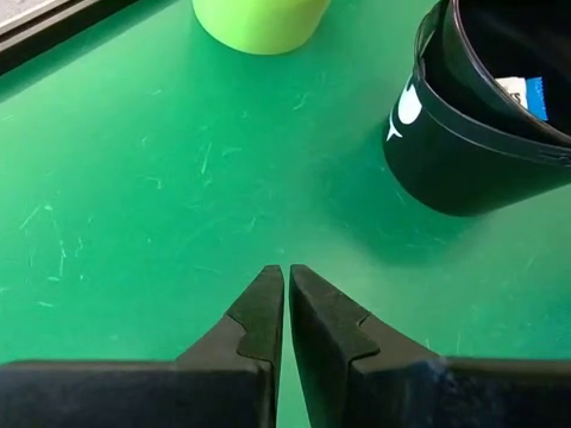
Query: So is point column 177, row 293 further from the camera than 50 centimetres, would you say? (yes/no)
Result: No
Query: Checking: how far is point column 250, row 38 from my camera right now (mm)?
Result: ~301 millimetres
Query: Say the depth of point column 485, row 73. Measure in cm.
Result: ~19.6 centimetres
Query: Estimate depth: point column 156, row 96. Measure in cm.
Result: ~28.3 centimetres
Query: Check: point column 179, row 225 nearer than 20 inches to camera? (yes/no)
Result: Yes
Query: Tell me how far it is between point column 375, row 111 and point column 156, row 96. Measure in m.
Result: ~0.176 metres
